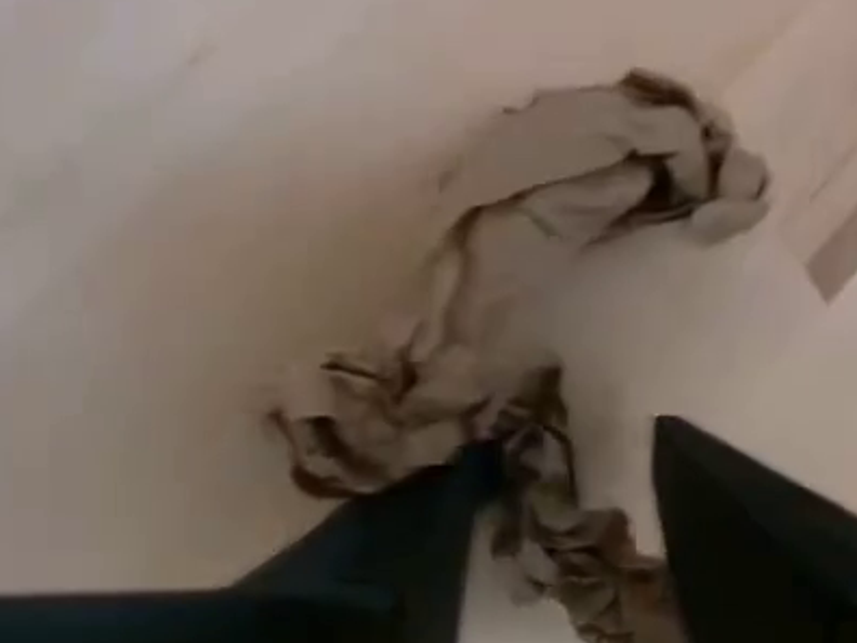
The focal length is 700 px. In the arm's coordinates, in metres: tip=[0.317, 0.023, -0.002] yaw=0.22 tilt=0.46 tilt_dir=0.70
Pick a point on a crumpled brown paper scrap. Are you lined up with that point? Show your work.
Crumpled brown paper scrap: at (531, 284)
Going straight down, the gripper lands at: (568, 447)
Gap right in the picture ≈ -0.010 m
Gap up in the picture ≈ 0.027 m
Picture right, in the arm's axes = (cos(yaw), sin(yaw)) = (cos(0.22), sin(0.22)) = (0.976, 0.218)
Picture up, in the arm's axes = (-sin(yaw), cos(yaw)) = (-0.218, 0.976)
Move = gap right × picture right + gap up × picture up = -0.010 × (0.976, 0.218) + 0.027 × (-0.218, 0.976) = (-0.016, 0.024) m
Goal = tip + move = (0.317, 0.023) + (-0.016, 0.024) = (0.301, 0.047) m
Distance to move = √((-0.016)² + 0.024²) = 0.029 m
Lined up (within 0.02 m)? 0.029 ≥ 0.02, so no
